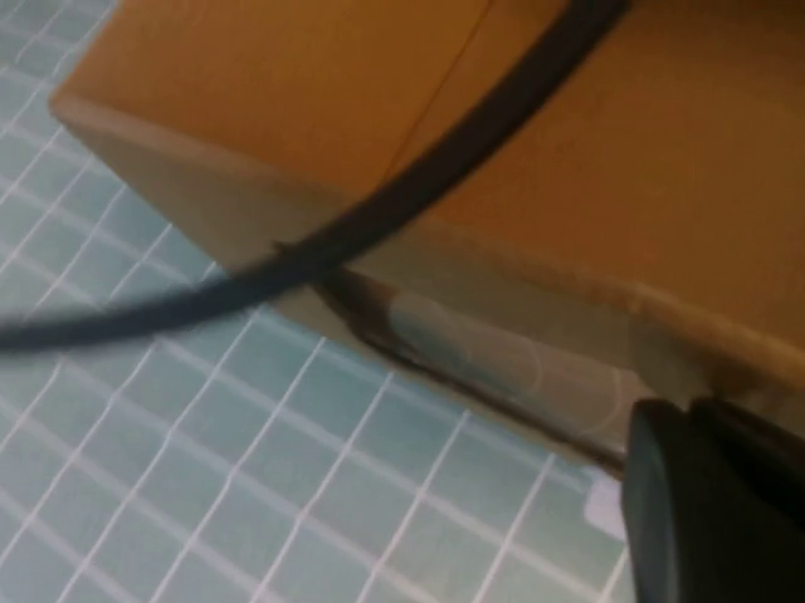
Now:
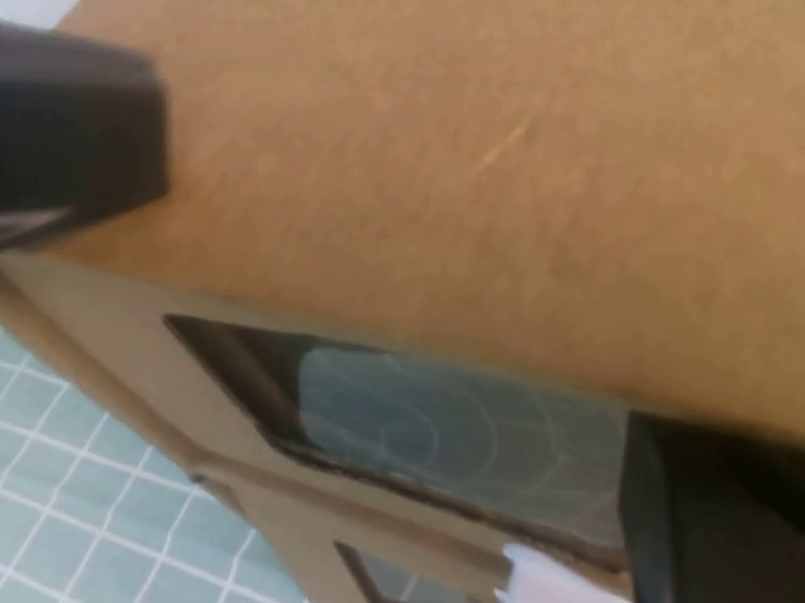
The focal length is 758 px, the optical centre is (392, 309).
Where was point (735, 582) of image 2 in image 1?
on the gripper
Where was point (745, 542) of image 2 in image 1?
on the gripper
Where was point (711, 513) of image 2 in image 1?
on the gripper
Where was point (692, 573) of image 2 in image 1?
on the gripper
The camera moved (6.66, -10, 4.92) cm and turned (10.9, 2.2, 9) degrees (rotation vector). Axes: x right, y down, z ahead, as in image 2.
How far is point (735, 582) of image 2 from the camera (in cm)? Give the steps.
Same point in image 1: it moves with the camera, so can't triangulate
Depth ≈ 4.5 cm
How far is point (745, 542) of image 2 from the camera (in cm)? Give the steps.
Same point in image 1: it moves with the camera, so can't triangulate
Depth ≈ 4.5 cm
